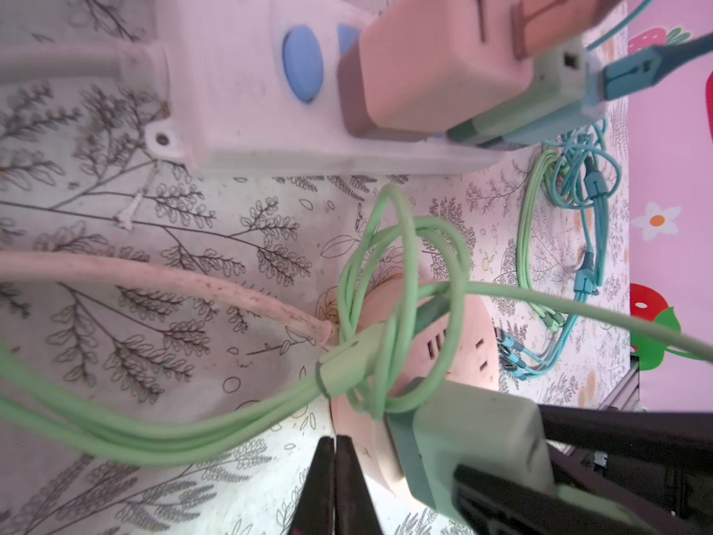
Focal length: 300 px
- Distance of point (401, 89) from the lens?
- about 8.7 cm
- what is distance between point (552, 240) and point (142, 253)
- about 35.3 cm
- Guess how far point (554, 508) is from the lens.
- about 7.5 cm
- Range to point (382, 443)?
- about 11.7 cm
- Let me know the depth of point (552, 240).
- about 32.1 cm
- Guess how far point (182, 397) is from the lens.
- about 9.6 cm
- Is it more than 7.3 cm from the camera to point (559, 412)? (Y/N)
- Y
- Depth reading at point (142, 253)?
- about 9.0 cm
